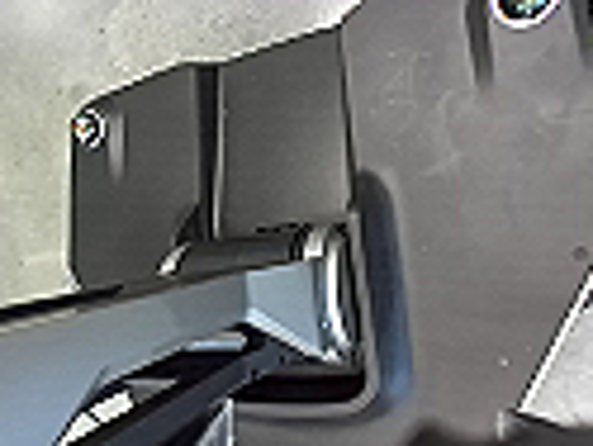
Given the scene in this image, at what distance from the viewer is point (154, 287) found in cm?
23.5

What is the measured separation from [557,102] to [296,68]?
29.4 centimetres

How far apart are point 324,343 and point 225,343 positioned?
3.35 inches

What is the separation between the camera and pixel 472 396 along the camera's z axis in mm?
355

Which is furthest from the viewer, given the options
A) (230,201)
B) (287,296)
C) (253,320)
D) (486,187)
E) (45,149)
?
(45,149)

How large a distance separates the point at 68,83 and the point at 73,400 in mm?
1002

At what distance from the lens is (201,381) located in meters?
0.241

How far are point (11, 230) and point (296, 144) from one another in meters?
0.913

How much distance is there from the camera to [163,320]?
21.2cm

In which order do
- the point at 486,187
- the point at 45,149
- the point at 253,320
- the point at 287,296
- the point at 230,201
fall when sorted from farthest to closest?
1. the point at 45,149
2. the point at 230,201
3. the point at 486,187
4. the point at 287,296
5. the point at 253,320

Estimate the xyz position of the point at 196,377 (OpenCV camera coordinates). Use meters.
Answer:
(-0.057, 0.089, 0.249)

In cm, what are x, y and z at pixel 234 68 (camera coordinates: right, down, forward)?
(-8.2, -20.8, 57.8)

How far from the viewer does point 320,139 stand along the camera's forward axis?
483mm

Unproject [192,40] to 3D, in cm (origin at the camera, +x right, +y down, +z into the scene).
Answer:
(-20.7, -36.4, 85.6)

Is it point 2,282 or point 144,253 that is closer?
point 144,253

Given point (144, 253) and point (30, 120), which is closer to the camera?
point (144, 253)

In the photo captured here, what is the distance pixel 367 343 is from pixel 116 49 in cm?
86.4

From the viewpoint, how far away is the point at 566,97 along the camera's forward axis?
0.358 metres

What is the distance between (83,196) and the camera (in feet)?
1.977

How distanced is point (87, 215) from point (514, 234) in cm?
52.8

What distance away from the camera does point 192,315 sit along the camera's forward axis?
0.756ft

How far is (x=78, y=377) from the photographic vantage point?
17.5 cm
